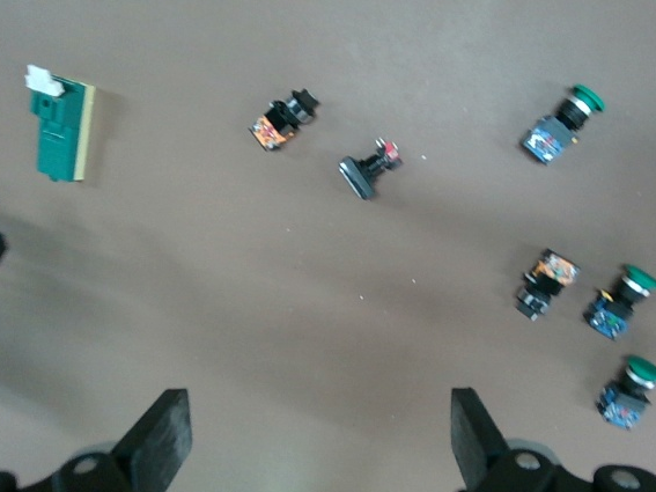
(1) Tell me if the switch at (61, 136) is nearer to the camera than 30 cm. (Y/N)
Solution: N.
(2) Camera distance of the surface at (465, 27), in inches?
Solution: Looks like 17.9 in.
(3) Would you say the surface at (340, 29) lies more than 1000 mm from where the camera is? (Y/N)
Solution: N.
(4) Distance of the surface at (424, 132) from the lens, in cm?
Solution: Around 48.9 cm.
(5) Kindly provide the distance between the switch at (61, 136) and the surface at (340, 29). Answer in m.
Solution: Somewhere around 0.355 m.
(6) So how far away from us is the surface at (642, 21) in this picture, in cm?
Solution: The surface at (642, 21) sits about 42.0 cm away.
